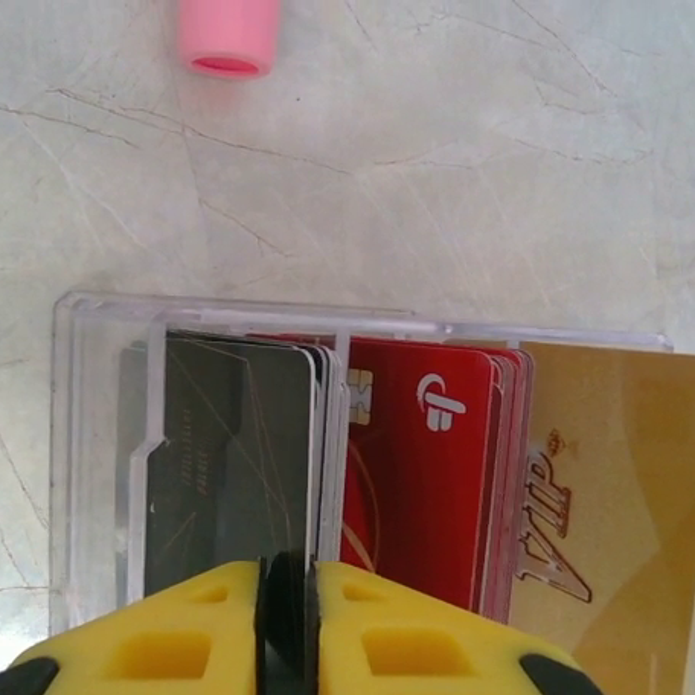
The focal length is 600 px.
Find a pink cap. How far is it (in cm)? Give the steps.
Position in the image: (229, 34)
Edges: (177, 38), (276, 38)
Span in pixels = 276 − 177 = 99 px
Actual span ≈ 2.2 cm
Distance = focal length × actual span / span in pixels = 600 × 2.2 / 99 = 13.3 cm
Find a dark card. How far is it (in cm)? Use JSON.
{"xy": [232, 457], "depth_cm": 10.2}
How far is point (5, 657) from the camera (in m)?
0.15
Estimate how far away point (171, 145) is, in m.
0.14
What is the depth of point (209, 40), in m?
0.13
